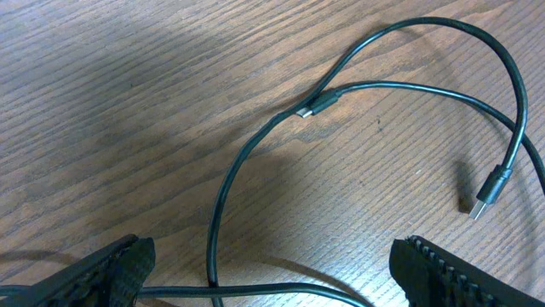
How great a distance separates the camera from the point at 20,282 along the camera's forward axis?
0.476ft

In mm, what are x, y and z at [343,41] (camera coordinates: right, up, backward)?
(50, 82, -201)

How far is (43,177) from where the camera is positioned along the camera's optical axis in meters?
0.160

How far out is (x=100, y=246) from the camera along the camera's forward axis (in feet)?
0.501

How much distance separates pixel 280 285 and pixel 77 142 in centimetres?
14.7

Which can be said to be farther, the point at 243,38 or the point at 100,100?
the point at 243,38

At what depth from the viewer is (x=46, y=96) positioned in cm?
17.3

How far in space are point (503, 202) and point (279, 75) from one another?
0.555 feet

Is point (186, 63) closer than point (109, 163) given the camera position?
No

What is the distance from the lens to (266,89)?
0.186 metres

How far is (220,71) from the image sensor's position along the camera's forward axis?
0.614ft

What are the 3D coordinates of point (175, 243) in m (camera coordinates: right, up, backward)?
(-0.056, -0.051, -0.156)

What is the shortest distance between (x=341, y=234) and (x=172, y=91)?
140 mm

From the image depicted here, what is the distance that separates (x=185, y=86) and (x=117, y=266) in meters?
0.132

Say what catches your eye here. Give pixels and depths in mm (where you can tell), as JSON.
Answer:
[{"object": "cables", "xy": [223, 184]}, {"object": "small plug", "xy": [485, 195], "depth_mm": 164}]

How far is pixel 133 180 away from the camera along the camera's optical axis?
0.164 metres

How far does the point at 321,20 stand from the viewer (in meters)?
0.204
